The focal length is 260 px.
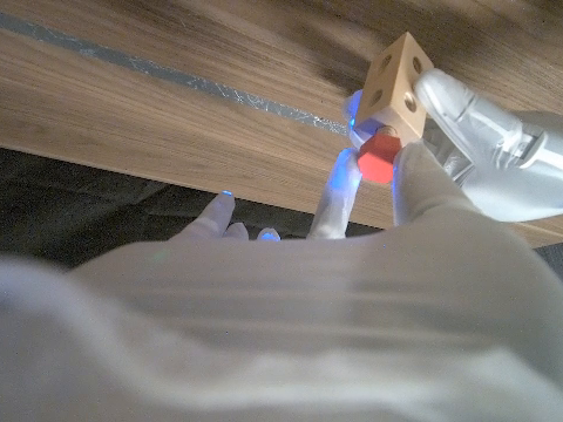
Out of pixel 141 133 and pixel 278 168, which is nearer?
pixel 141 133

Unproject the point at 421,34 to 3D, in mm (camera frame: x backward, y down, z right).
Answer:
(-241, -150, 129)

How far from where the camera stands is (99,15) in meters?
0.25

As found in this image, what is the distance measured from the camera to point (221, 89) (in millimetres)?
311

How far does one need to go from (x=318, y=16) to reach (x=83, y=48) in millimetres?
237

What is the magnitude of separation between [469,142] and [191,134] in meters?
0.34

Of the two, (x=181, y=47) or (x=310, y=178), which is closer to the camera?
(x=181, y=47)

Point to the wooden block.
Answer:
[400,72]

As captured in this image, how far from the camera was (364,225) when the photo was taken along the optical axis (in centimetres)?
65.8

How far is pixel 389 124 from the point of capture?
0.17 meters

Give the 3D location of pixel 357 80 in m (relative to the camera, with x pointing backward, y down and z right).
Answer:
(-0.288, -0.132, 0.083)

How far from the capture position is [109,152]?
43.7 cm

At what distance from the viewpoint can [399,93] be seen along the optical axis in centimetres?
16.1

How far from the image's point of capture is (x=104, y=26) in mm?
255

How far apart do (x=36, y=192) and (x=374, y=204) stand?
2.005 ft

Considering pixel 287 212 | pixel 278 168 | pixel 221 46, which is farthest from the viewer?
pixel 287 212

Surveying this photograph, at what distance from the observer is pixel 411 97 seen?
0.16 metres

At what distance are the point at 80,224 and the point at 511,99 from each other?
64.0cm
